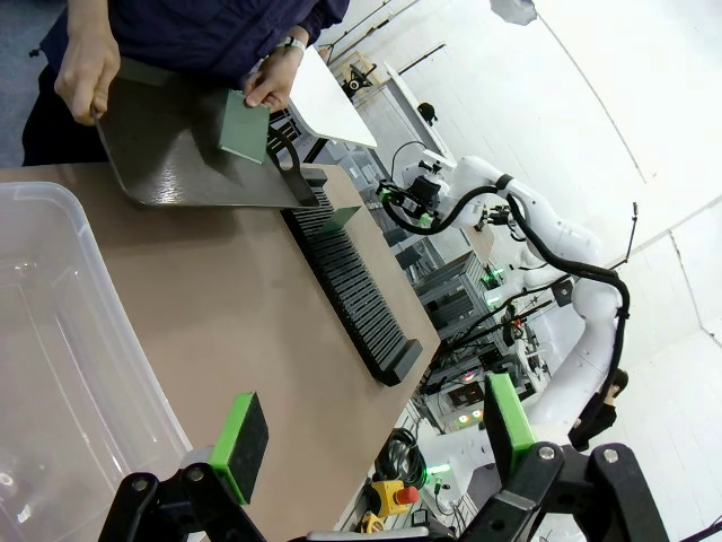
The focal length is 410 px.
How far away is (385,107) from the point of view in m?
3.898

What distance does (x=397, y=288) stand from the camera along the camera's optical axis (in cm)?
107.0

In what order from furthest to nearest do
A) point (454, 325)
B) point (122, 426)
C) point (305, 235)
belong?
point (454, 325) > point (305, 235) > point (122, 426)

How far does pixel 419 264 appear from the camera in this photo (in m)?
3.192

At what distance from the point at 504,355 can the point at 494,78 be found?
9.101ft

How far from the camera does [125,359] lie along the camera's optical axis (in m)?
0.308

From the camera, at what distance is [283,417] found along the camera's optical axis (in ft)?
1.785

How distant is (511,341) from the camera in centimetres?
250.0

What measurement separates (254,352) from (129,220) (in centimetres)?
25.0

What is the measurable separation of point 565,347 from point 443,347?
0.835m

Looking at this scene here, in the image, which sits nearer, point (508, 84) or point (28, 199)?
point (28, 199)

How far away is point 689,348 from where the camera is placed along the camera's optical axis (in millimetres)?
3407

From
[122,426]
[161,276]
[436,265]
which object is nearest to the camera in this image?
[122,426]

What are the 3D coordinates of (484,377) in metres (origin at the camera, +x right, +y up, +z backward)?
(0.857, -0.700, -2.703)

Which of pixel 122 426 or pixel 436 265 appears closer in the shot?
pixel 122 426

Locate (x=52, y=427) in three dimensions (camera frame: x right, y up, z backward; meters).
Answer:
(-0.282, -0.137, -0.279)

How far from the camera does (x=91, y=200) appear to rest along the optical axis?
42.6 centimetres

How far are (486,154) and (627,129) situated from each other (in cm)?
152.0

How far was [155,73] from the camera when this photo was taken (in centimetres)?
50.9

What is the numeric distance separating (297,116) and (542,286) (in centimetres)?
195.0

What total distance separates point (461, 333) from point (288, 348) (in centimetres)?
218.3

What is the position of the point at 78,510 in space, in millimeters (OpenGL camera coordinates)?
(-253, -209, -259)

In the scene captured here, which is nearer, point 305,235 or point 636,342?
point 305,235
